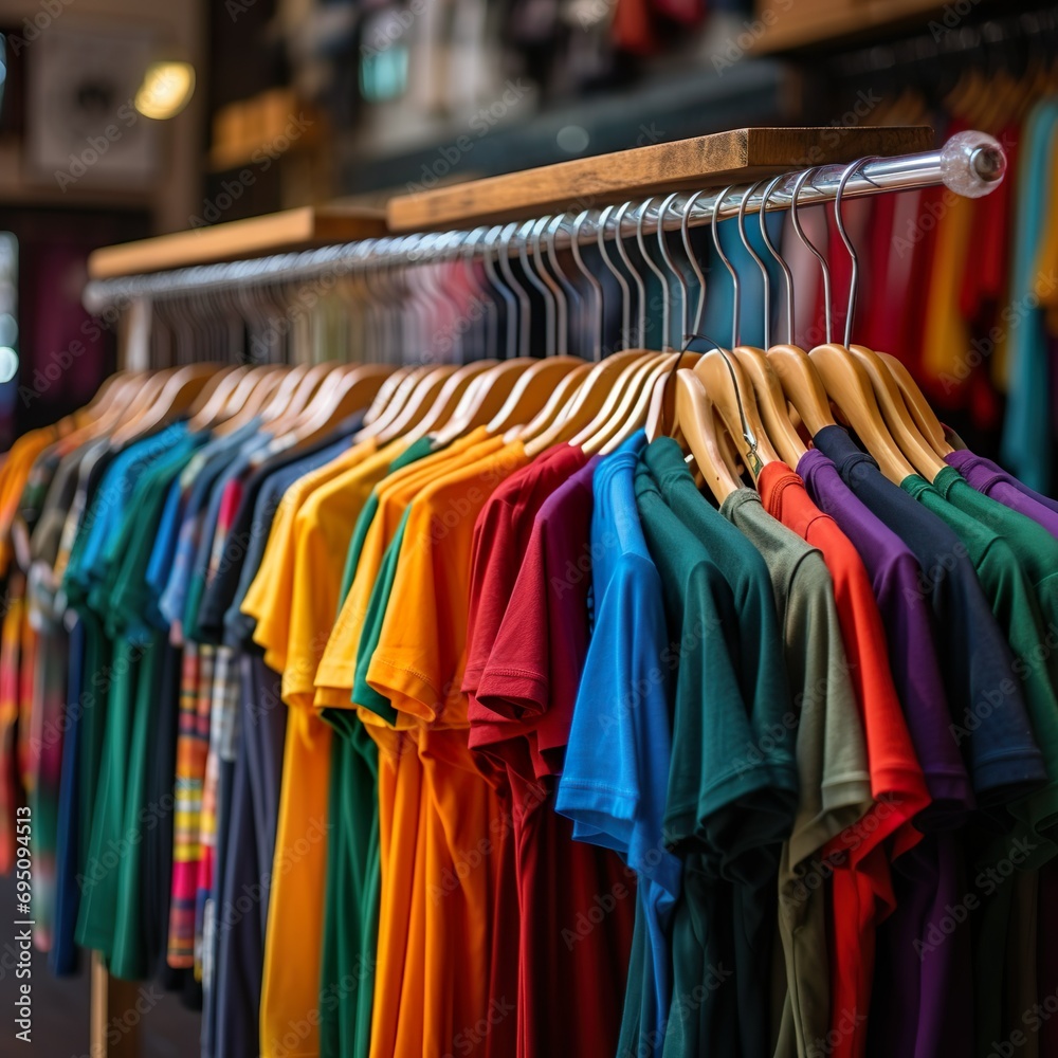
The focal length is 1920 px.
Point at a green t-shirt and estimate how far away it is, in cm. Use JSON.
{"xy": [128, 726], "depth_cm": 239.2}
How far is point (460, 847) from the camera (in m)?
1.87
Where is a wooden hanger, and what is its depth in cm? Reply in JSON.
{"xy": [859, 406], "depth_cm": 174.8}
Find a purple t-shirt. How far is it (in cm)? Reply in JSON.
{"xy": [901, 639], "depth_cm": 153.2}
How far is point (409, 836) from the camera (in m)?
1.90
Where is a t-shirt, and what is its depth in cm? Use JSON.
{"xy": [955, 633], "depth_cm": 153.2}
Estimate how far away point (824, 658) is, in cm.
153.2
